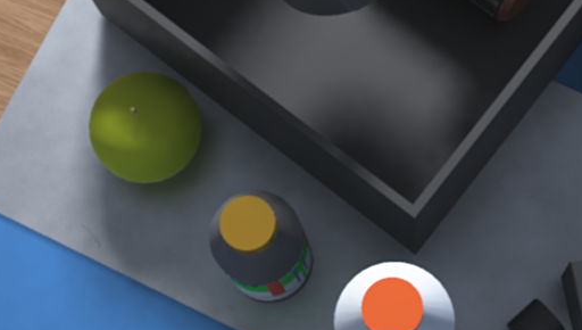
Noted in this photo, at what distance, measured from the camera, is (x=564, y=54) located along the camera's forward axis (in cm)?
87.9

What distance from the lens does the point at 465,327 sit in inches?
34.79

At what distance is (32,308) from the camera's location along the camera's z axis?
0.91m

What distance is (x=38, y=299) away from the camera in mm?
913

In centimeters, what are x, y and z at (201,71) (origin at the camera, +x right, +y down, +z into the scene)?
(-5.3, -5.6, 86.0)

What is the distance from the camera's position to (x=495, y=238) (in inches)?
35.22

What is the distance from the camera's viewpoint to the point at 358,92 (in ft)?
3.02

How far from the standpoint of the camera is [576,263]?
0.83 m

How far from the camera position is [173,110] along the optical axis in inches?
34.31

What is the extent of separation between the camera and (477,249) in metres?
0.89
